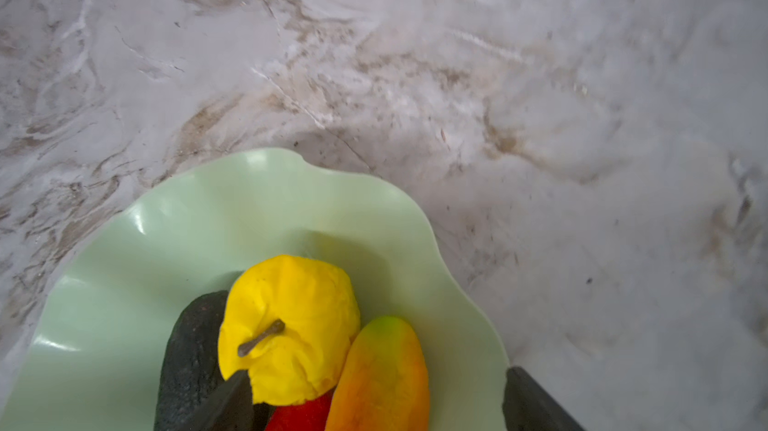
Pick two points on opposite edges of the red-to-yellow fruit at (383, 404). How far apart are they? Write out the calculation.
True span: about 3.9 cm
Edges: (332, 398), (429, 410)
Apparent span = sqrt((429 - 332)^2 + (410 - 398)^2) = 98 px
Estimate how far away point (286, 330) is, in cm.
13.1
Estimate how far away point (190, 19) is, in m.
0.278
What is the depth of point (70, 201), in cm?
24.5
